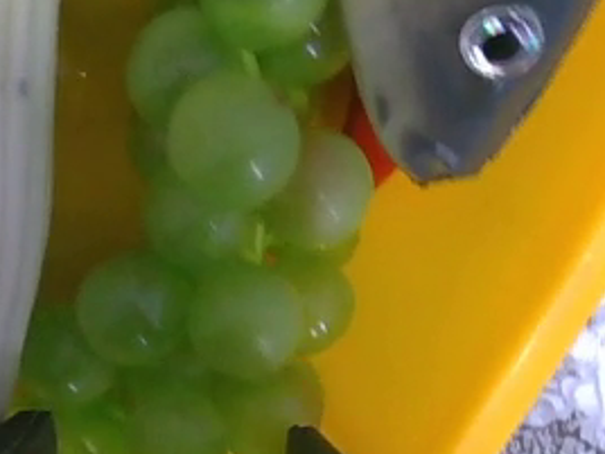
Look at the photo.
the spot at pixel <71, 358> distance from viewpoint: 13.6 cm
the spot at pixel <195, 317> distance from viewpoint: 13.0 cm
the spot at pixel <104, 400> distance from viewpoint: 14.0 cm
